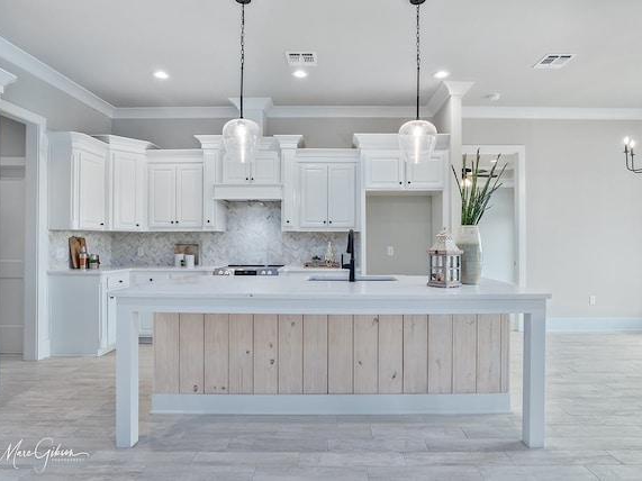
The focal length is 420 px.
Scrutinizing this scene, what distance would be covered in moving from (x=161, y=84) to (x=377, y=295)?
3737mm

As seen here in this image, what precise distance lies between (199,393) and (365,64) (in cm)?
322

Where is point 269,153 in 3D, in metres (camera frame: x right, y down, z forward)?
(-0.60, -1.01, 4.94)

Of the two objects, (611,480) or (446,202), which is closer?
(611,480)

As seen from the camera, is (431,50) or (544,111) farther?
(544,111)

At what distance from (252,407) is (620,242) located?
16.8 ft

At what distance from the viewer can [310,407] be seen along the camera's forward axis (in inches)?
111

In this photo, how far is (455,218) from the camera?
183 inches

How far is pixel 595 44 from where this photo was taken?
3.56 m

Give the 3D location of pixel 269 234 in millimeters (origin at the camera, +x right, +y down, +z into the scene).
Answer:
(-649, -78, 5367)

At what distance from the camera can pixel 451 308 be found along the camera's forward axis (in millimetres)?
2257

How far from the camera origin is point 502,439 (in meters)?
2.41

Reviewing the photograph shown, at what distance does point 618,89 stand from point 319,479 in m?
5.08

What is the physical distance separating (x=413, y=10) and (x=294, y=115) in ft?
8.20

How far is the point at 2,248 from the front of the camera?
467 cm

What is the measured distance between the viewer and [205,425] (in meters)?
2.66

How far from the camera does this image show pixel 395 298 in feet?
7.32

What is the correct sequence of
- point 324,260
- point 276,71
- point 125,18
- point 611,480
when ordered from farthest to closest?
point 324,260
point 276,71
point 125,18
point 611,480

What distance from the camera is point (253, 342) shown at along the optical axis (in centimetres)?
284

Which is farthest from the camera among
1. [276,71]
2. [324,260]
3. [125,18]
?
[324,260]

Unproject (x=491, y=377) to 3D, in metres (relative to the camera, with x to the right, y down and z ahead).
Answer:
(1.15, 0.92, 2.81)

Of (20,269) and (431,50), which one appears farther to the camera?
(20,269)

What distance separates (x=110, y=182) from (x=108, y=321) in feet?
5.07
